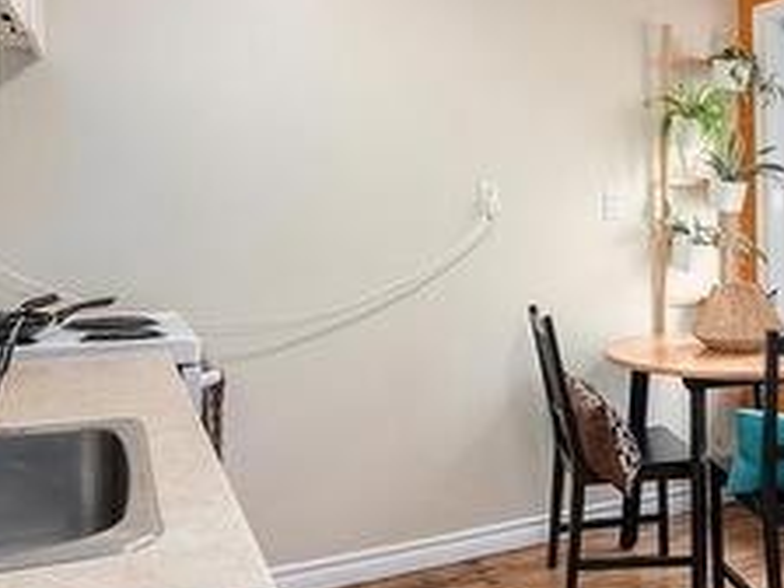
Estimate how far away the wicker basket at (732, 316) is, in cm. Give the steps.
Edge pixels: (694, 322), (780, 322)
Real size ≈ 30.0 cm
Apparent size = 780 − 694 = 86 px
Focal length ≈ 810 px
Depth = focal length × real size / apparent size = 810 × 30.0 / 86 = 282.6 cm
